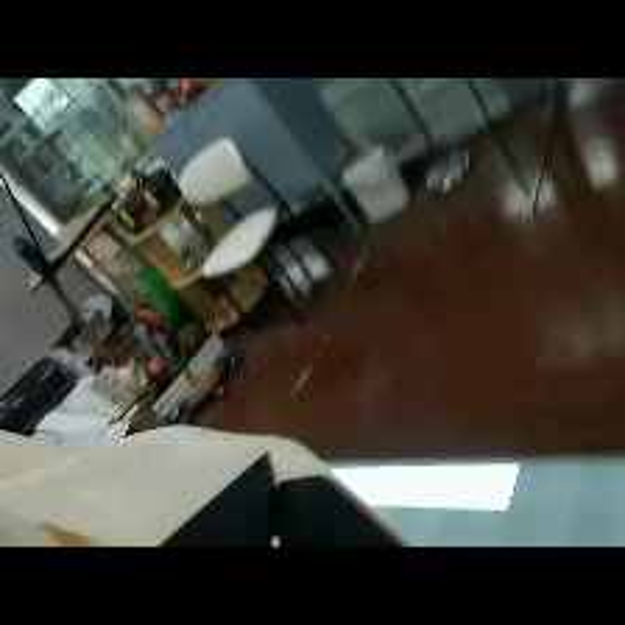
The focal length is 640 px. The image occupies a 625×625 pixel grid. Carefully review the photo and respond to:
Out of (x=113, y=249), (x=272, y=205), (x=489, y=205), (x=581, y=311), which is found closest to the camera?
(x=581, y=311)

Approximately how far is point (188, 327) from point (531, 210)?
1841mm

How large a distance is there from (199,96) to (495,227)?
4.474 ft

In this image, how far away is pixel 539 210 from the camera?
2.15m

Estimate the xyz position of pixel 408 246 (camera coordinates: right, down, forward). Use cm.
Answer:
(54.6, -40.6, 254.2)

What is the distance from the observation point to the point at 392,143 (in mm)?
2990

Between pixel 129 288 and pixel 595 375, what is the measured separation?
9.038 feet

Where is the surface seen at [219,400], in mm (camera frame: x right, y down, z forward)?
(-238, 233, 2913)

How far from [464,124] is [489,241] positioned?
866 millimetres

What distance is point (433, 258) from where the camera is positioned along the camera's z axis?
2369mm

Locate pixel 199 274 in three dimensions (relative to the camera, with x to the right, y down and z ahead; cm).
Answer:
(-34.0, -35.2, 302.7)

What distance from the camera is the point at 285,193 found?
2937 millimetres

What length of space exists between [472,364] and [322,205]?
132.8 cm

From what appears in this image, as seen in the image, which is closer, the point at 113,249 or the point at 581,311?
the point at 581,311

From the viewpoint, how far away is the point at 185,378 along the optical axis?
3.25 m

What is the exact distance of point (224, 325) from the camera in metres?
3.24

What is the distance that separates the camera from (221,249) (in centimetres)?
278.2

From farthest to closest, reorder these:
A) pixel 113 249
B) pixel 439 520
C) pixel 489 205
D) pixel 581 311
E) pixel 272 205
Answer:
pixel 113 249, pixel 272 205, pixel 489 205, pixel 581 311, pixel 439 520

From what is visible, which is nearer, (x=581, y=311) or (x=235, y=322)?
(x=581, y=311)

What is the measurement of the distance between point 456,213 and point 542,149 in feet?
1.23

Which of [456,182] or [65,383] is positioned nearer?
[456,182]

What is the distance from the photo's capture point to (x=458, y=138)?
112.97 inches

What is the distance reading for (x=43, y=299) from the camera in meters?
4.32
